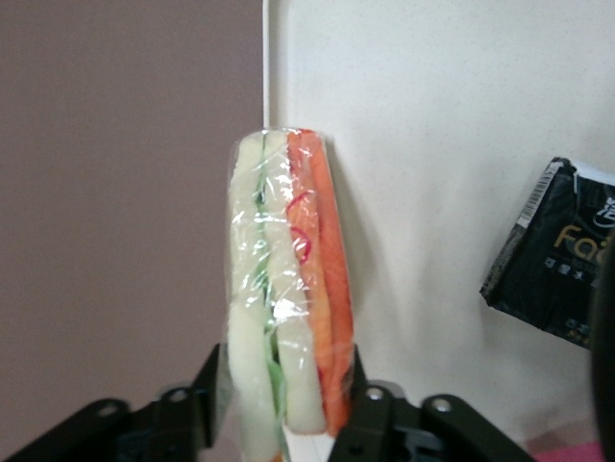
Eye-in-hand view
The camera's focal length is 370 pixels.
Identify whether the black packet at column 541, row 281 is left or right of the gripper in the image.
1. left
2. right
2
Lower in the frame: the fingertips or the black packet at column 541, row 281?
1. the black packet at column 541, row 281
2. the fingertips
2
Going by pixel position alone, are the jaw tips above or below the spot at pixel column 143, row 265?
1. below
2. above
1
